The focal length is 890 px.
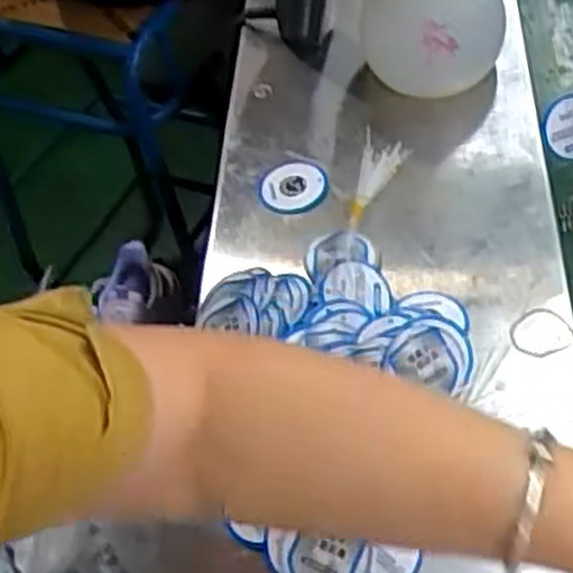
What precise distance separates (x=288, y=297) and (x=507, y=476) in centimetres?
24.2

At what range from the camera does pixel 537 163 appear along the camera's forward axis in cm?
60.4

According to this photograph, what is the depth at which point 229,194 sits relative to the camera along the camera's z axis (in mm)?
623

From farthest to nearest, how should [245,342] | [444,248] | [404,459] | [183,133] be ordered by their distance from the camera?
[183,133], [444,248], [245,342], [404,459]

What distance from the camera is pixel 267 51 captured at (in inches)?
28.72

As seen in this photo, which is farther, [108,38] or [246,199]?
[108,38]

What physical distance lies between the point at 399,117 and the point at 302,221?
121 millimetres

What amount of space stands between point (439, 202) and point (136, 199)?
108.7cm

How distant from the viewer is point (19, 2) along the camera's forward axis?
116.0 cm

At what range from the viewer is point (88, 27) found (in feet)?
3.754

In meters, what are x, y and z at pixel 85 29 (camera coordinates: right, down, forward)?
(-0.255, -0.329, 1.144)

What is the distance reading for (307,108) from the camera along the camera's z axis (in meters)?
0.662

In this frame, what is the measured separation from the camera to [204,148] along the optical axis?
1526 mm

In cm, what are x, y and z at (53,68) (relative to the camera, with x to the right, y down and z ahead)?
(-37.8, -35.6, 146.9)

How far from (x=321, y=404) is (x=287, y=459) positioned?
0.025 m

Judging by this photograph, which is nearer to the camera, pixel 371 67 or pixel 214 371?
pixel 214 371

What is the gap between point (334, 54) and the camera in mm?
704

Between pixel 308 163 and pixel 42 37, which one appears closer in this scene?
pixel 308 163

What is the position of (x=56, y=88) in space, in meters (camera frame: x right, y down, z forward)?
(-0.379, -0.330, 1.493)

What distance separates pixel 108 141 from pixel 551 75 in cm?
102.7

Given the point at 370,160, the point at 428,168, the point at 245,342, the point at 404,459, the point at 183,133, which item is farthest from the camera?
the point at 183,133

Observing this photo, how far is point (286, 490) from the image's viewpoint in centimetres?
36.0
